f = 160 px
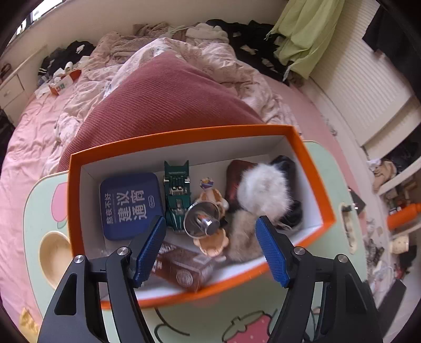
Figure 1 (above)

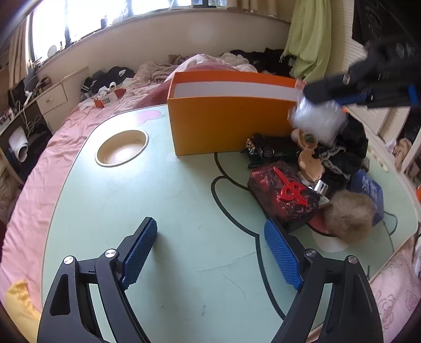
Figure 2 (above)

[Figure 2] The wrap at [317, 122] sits 9.7 centimetres from the camera.
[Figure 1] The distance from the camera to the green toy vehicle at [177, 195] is 15.7 centimetres.
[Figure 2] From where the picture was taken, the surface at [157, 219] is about 12.9 centimetres away.
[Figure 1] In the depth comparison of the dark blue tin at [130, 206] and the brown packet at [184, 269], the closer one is the brown packet.
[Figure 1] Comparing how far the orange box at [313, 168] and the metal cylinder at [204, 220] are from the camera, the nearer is the metal cylinder.
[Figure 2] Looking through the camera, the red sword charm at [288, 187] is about 11.5 centimetres away.
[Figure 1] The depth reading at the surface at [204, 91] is 23.5 centimetres.
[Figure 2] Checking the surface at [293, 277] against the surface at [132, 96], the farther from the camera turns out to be the surface at [132, 96].
